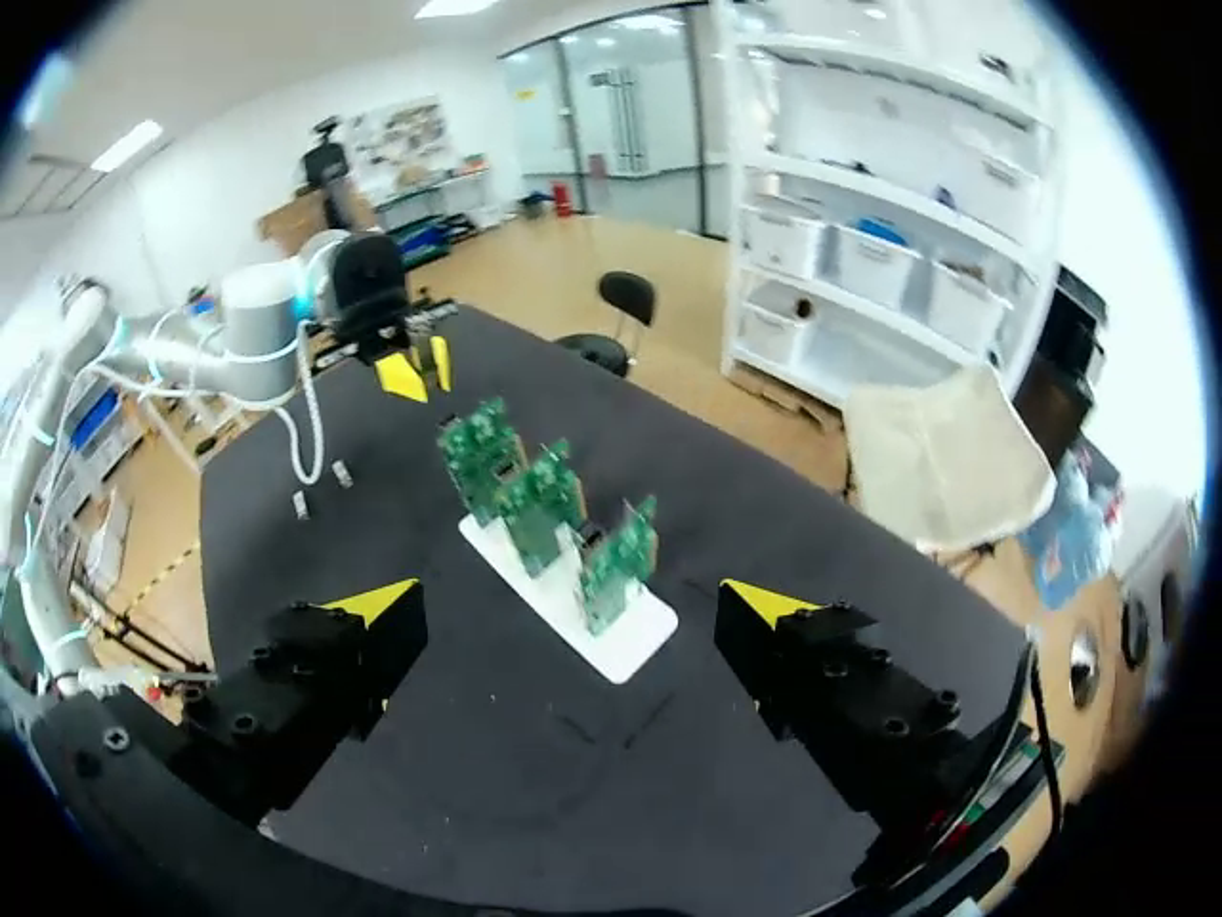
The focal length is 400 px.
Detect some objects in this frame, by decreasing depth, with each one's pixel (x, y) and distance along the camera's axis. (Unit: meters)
1. cardboard box: [291, 226], 2.189 m
2. white storage bin: [778, 339], 1.420 m
3. black stool: [632, 295], 1.199 m
4. white storage bin: [789, 245], 1.108 m
5. white storage bin: [877, 270], 0.944 m
6. green circuit board: [482, 451], 0.321 m
7. green circuit board: [545, 497], 0.281 m
8. green circuit board: [611, 566], 0.232 m

